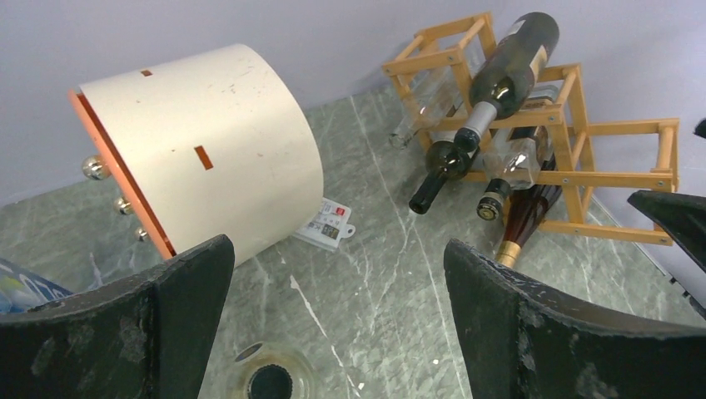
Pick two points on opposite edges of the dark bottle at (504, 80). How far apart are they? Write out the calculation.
Physical span ≈ 6.9 cm
Edges: (483, 66), (527, 96)
Apparent span = √((527 - 483)² + (96 - 66)²) = 53 px
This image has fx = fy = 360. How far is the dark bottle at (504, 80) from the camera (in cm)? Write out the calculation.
Depth = focal length × physical span / apparent span = 360 × 6.9 / 53 = 46.9 cm
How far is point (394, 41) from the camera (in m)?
0.676
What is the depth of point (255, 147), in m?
0.335
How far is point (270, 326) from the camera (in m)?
0.482
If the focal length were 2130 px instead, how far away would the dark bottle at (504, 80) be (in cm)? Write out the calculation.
Depth = focal length × physical span / apparent span = 2130 × 6.9 / 53 = 277.3 cm
